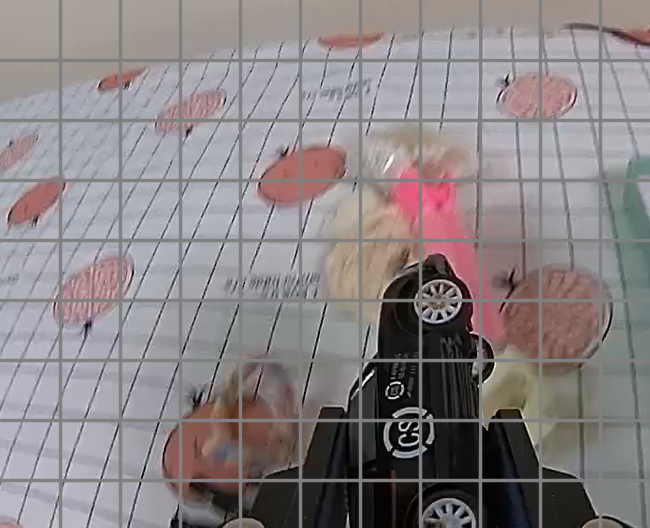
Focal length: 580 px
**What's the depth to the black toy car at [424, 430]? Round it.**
4 in

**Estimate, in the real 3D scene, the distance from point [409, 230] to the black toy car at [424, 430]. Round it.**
9 in

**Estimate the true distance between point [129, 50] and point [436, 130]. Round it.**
17 in

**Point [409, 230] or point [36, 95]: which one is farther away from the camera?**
Point [36, 95]

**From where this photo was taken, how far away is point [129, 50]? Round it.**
26 in

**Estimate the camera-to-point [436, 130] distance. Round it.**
17 in

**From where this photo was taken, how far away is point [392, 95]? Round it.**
19 in

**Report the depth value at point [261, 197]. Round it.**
17 in

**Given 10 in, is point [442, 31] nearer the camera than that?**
No

